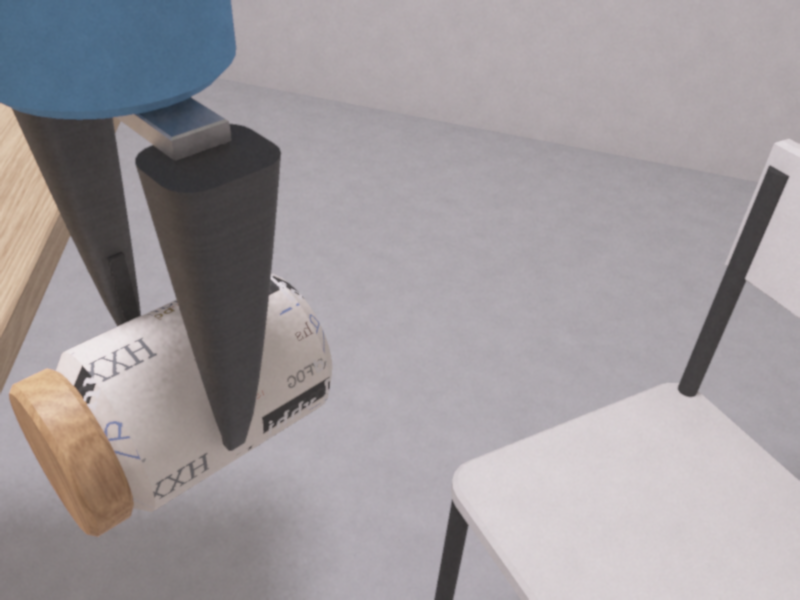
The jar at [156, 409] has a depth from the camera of 0.8 ft.
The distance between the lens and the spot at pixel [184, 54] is 0.6 ft.
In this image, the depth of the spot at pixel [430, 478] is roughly 5.0 ft.
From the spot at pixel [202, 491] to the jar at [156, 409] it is 4.3 ft.
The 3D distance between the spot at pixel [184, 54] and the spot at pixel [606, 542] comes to 2.8 ft.
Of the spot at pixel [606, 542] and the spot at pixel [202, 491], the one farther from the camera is the spot at pixel [202, 491].
